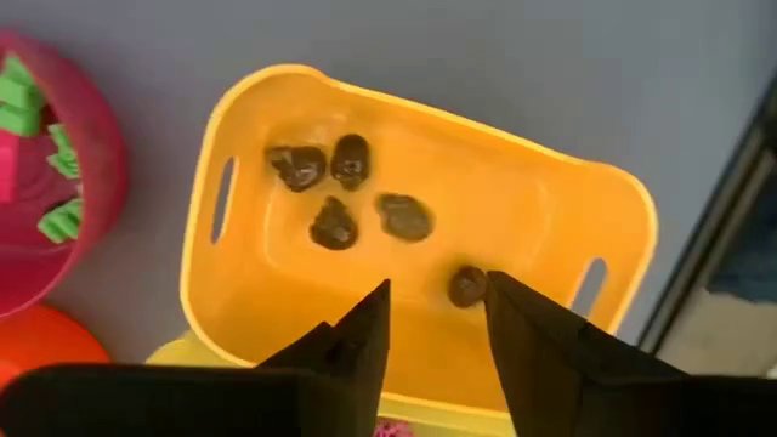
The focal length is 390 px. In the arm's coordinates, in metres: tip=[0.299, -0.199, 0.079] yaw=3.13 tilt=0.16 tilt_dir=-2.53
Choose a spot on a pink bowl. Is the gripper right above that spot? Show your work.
Pink bowl: at (37, 260)
Where the gripper would land: (393, 224)
Offset right in the image ≈ -0.161 m
Offset up in the image ≈ -0.014 m
Image right, in the arm's axes = (cos(yaw), sin(yaw)) = (cos(3.13), sin(3.13)) = (-1.000, 0.012)
Image up, in the arm's axes = (-sin(yaw), cos(yaw)) = (-0.012, -1.000)
Move = offset right × image right + offset up × image up = -0.161 × (-1.000, 0.012) + (-0.014) × (-0.012, -1.000) = (0.161, 0.012) m
New position = tip + move = (0.299, -0.199) + (0.161, 0.012) = (0.460, -0.187) m
Distance to move = √(0.161² + 0.012²) = 0.161 m
Lined up (within 0.02 m)? 0.161 ≥ 0.02, so no
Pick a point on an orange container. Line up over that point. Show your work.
Orange container: at (540, 211)
Where the gripper would land: (393, 224)
Offset right in the image ≈ 0.071 m
Offset up in the image ≈ 0.004 m
Image right, in the arm's axes = (cos(yaw), sin(yaw)) = (cos(3.13), sin(3.13)) = (-1.000, 0.012)
Image up, in the arm's axes = (-sin(yaw), cos(yaw)) = (-0.012, -1.000)
Move = offset right × image right + offset up × image up = 0.071 × (-1.000, 0.012) + 0.004 × (-0.012, -1.000) = (-0.071, -0.003) m
New position = tip + move = (0.299, -0.199) + (-0.071, -0.003) = (0.228, -0.202) m
Distance to move = √((-0.071)² + (-0.003)²) = 0.071 m
Lined up before the move (within 0.02 m)? 0.071 ≥ 0.02, so no
